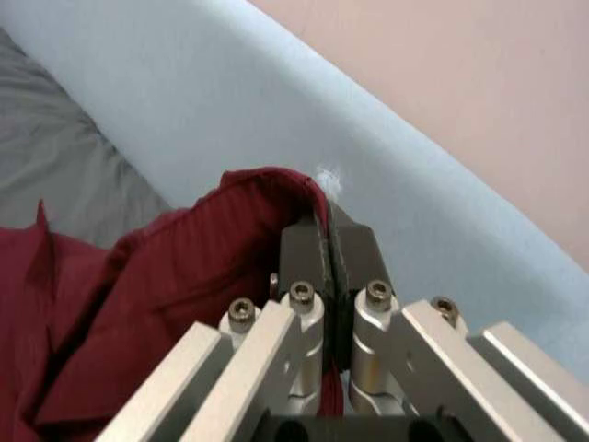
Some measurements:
1. Any idea how far the spot at 32,212 is from the spot at 456,289? In cm, please.
74.3 cm.
2. Any idea how far the spot at 311,145 is from the spot at 505,366? In cm, please.
50.7 cm.
3. Any idea how far the spot at 198,151 is from the spot at 465,153? In cm, please.
55.2 cm.
4. Estimate how far from the lens the spot at 311,145 is. In cm, please.
55.6 cm.
5. Now determine: the spot at 198,151 or the spot at 456,289, which is farther from the camera?
The spot at 198,151.
6. How far into the scene is the spot at 465,153, counting from the camera? In cm, please.
56.4 cm.
7. Distance of the spot at 32,212 from the lens? In cm, please.
52.5 cm.
